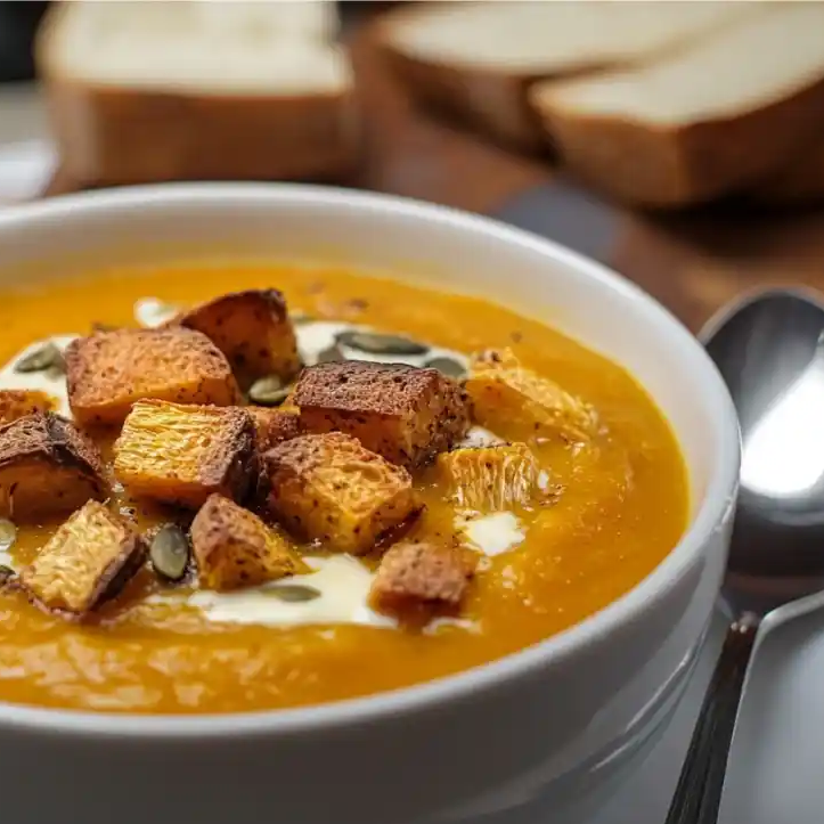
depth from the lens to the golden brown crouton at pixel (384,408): 305 millimeters
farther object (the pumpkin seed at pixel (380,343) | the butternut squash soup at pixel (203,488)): the pumpkin seed
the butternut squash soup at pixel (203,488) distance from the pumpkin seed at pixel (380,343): 64 millimeters
